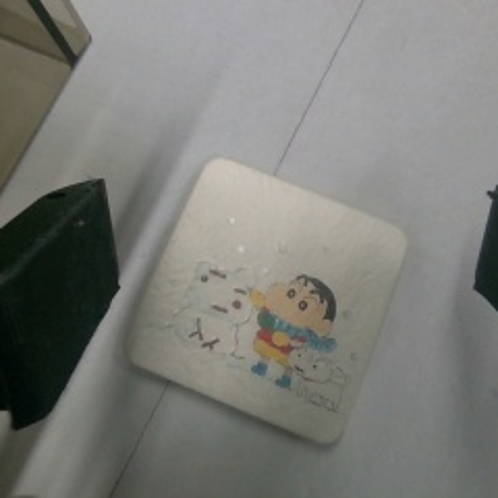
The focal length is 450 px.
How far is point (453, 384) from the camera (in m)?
0.114
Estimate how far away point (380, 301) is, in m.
0.116
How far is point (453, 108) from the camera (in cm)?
13.0
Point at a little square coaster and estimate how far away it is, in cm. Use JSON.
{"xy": [266, 299], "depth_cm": 11.5}
